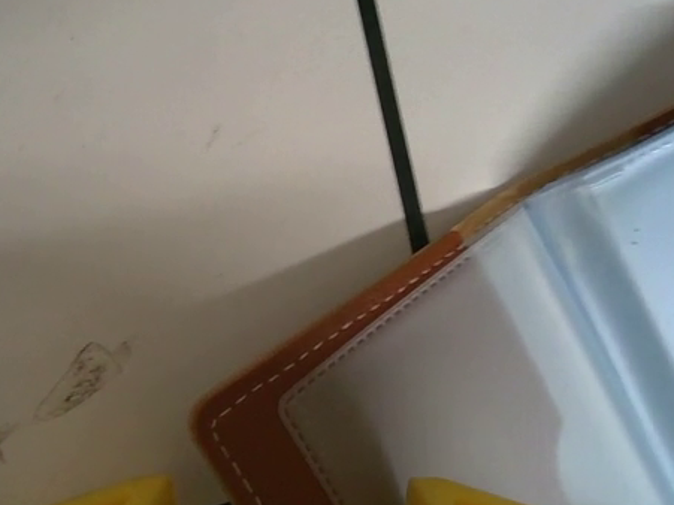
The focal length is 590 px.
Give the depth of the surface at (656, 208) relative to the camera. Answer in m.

0.132 m

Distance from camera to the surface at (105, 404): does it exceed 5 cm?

yep

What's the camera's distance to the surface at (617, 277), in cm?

12.8 cm

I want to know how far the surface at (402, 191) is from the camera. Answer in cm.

11.3 cm

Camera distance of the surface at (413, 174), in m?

0.114 m

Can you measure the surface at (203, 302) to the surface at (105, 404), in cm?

2.3 cm

